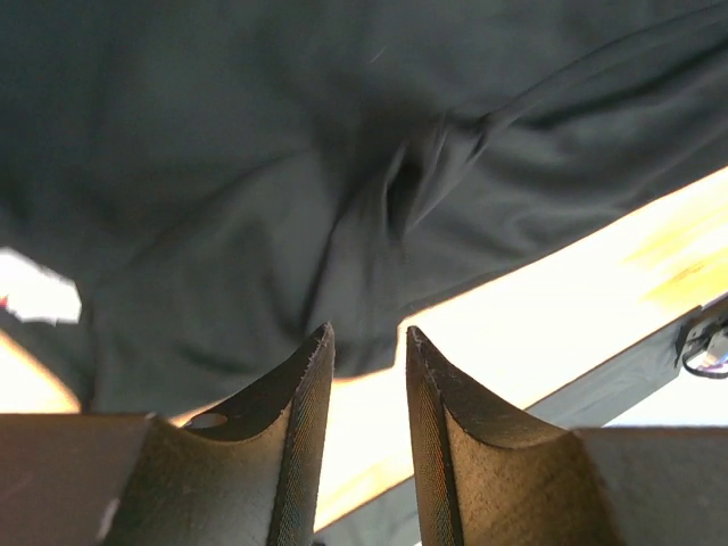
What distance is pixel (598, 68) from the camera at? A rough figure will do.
Maybe 23 cm.
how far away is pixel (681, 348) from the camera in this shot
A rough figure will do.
Roughly 48 cm.
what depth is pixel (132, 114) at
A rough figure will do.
Estimated at 15 cm.
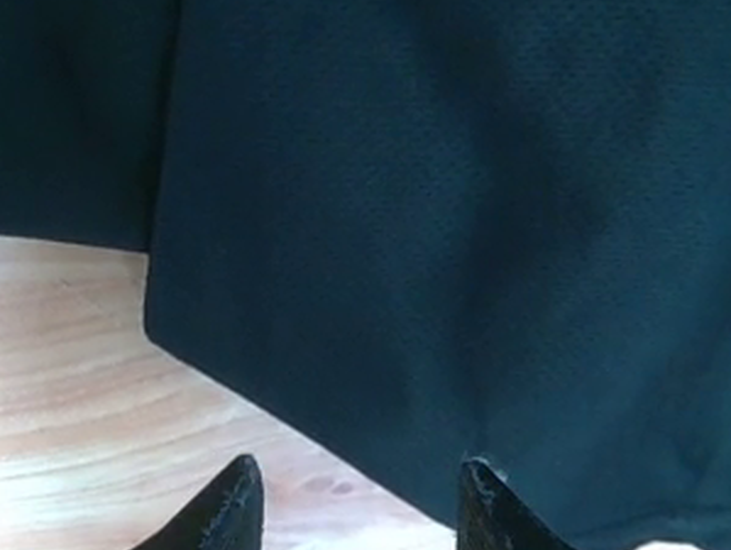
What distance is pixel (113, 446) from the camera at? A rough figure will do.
Maybe 17 cm.
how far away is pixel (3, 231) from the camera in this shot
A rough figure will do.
Roughly 13 cm.
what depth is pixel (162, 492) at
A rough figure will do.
Estimated at 18 cm.
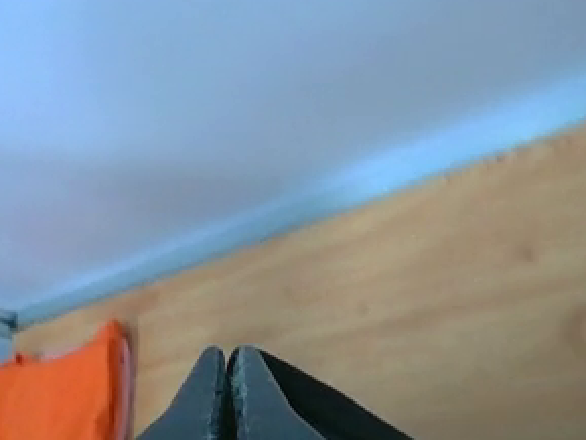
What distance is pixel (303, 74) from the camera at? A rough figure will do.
Maybe 58 cm.
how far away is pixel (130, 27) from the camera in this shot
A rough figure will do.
Roughly 52 cm.
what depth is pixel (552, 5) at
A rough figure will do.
Estimated at 52 cm.
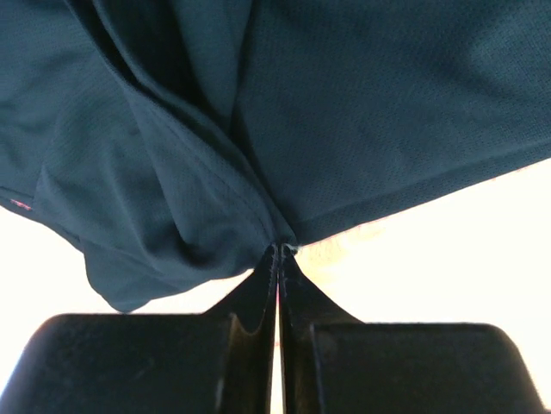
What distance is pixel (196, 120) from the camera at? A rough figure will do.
Maybe 12 cm.
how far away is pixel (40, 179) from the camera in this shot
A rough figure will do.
Roughly 16 cm.
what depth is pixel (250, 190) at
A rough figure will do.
Estimated at 13 cm.
